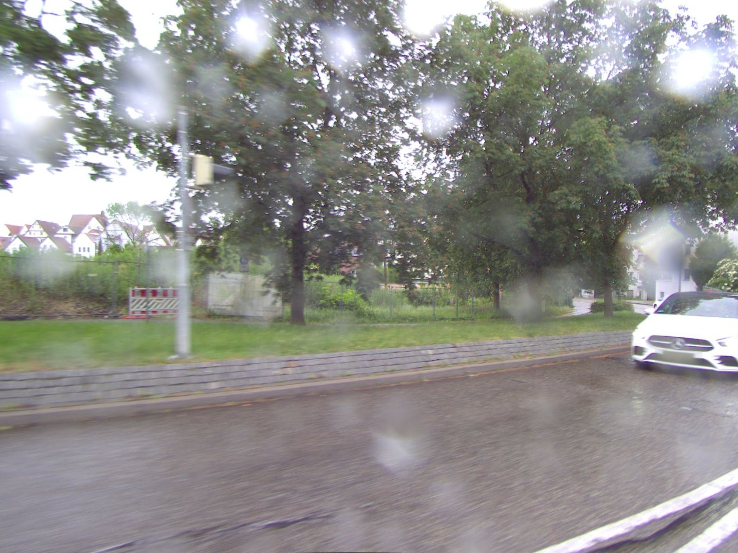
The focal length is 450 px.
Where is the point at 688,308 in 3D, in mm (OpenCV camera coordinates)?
(6004, 569, 8757)

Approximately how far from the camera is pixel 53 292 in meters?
15.9

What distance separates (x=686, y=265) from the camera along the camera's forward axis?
167ft

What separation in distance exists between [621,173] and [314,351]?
10.6m

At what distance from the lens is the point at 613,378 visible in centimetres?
756

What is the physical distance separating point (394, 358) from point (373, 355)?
0.37 meters

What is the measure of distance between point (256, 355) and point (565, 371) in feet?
17.5

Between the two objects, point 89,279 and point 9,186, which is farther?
point 89,279

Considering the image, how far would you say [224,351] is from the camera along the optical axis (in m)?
6.45

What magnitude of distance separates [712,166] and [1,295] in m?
22.3

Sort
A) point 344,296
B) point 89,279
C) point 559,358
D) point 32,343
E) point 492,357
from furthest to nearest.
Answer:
1. point 344,296
2. point 89,279
3. point 559,358
4. point 492,357
5. point 32,343

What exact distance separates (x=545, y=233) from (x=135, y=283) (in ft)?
45.9

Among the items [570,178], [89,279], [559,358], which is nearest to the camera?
[559,358]

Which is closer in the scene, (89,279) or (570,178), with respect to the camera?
(570,178)

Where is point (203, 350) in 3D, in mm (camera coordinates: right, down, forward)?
(-2393, 1031, 6459)

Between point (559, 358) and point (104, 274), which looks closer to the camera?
point (559, 358)

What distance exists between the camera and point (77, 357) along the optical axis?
572cm

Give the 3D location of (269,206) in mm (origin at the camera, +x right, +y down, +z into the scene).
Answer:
(-2315, -1556, 10494)

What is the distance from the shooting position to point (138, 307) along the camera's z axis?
16.1 m

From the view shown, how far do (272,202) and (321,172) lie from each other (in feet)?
7.15

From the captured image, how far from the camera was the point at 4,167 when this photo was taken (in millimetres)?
6562

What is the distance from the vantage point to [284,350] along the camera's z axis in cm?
698

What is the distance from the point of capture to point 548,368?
848 cm
